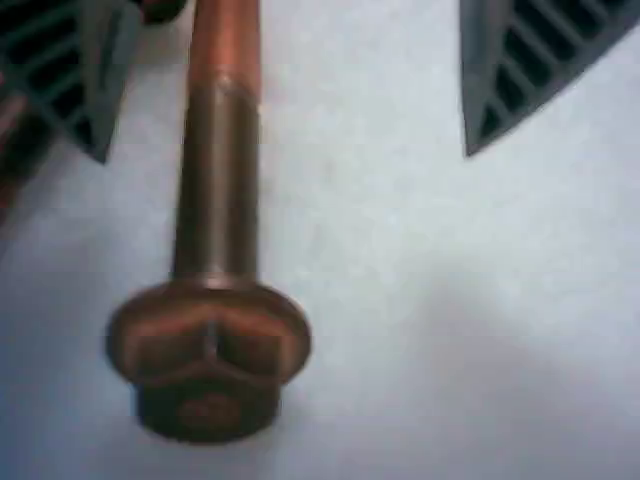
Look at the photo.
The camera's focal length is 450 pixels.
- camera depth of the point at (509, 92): 8.4 centimetres
